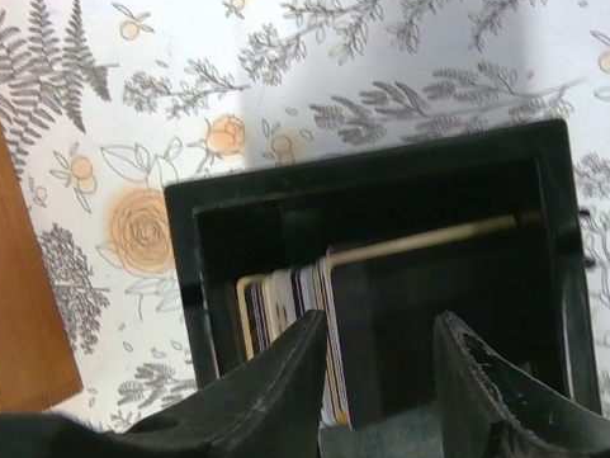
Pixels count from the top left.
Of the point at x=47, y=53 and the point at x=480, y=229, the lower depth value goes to the point at x=480, y=229.
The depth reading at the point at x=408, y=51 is 8.9 in.
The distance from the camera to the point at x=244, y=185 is 6.6 in.
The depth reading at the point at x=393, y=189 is 6.8 in.
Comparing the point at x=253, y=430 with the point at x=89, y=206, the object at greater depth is the point at x=89, y=206.
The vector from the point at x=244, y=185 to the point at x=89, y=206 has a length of 5.1 in.
